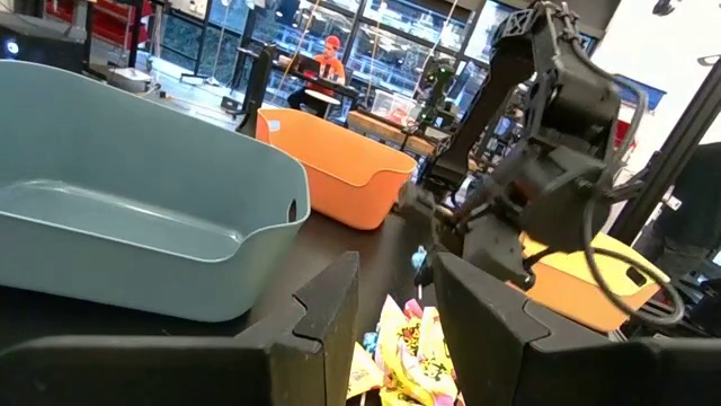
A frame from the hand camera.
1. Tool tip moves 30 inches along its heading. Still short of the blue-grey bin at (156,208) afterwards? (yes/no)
no
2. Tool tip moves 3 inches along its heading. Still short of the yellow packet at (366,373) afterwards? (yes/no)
yes
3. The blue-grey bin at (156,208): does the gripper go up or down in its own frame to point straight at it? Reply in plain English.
In the tool frame, pointing straight at the blue-grey bin at (156,208) requires the gripper to move down.
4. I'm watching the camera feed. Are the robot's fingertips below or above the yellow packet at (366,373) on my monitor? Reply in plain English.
The robot's fingertips appear above the yellow packet at (366,373) in the camera image.
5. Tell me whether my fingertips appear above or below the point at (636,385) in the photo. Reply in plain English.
The fingertips appear above the point at (636,385) in the photo.
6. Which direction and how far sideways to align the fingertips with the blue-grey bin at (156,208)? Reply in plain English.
The arm's lateral step to align the jaws with the blue-grey bin at (156,208) is 25.0 centimeters to the left.
